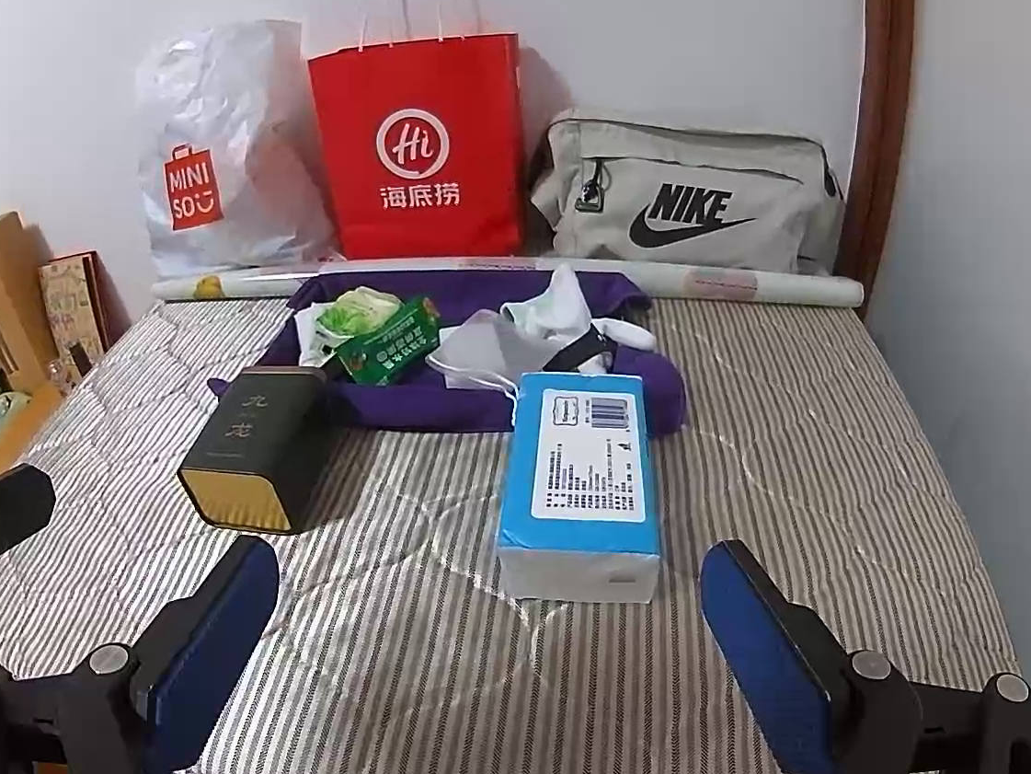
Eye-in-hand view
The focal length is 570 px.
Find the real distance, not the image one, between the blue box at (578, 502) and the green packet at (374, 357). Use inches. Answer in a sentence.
The 3D distance between the blue box at (578, 502) and the green packet at (374, 357) comes to 9.4 inches.

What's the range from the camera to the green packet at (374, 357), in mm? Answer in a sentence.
The green packet at (374, 357) has a depth from the camera of 476 millimetres.

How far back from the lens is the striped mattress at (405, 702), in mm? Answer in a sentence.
Seen from the camera, the striped mattress at (405, 702) lies at a depth of 279 millimetres.

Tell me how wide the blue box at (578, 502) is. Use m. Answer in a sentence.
Side to side, the width of the blue box at (578, 502) is about 0.089 metres.

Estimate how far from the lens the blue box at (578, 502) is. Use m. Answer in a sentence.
In camera coordinates, the blue box at (578, 502) has a depth of 0.312 metres.

